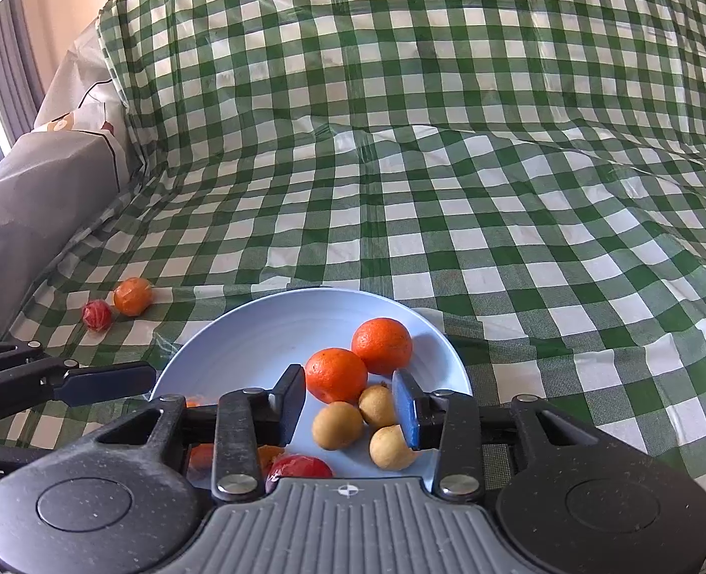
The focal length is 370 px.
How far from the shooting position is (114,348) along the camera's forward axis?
295mm

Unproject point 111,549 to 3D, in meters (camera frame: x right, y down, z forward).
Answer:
(-0.034, 0.037, 0.035)

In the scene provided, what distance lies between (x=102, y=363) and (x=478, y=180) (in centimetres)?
46.2

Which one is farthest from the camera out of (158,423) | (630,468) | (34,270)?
(34,270)

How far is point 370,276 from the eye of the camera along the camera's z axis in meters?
0.336

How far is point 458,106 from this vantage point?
539 mm

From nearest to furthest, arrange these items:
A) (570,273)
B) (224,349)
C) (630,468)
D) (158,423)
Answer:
(630,468), (158,423), (224,349), (570,273)

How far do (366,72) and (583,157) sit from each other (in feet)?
1.161

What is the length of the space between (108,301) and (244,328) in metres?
0.198

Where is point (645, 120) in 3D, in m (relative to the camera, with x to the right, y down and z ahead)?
(0.543, -0.306, 0.489)

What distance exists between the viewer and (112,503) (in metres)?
0.044

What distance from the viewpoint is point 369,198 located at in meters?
0.436

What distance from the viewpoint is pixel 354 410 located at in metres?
0.206

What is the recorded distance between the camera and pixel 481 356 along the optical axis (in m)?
0.249

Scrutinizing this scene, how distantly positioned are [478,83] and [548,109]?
0.425ft

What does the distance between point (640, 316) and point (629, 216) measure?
0.150 m

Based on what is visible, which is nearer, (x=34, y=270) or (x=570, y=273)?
(x=570, y=273)

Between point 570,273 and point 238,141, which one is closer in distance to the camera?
point 570,273

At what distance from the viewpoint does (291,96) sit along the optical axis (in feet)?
1.834

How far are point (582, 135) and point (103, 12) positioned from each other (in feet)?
2.971

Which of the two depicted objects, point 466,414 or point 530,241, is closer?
point 466,414

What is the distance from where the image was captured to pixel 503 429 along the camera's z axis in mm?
86

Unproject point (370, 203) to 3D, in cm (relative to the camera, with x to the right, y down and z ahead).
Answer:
(2.0, -9.5, 42.5)
